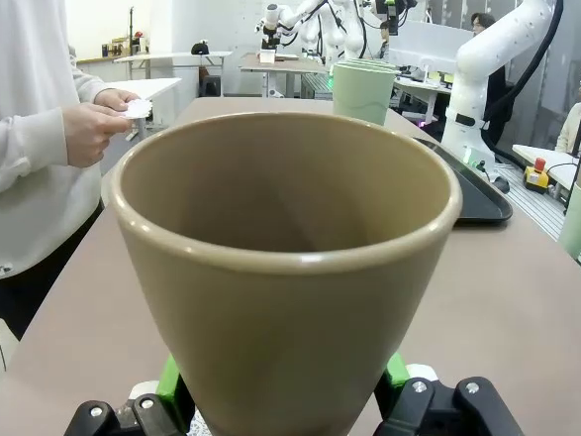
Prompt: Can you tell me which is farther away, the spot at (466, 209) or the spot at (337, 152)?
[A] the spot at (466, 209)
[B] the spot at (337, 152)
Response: [A] the spot at (466, 209)

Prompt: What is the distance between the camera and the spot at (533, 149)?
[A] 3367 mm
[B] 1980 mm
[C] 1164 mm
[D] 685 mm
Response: [C] 1164 mm

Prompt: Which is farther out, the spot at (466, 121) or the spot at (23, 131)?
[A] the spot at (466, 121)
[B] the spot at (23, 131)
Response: [A] the spot at (466, 121)

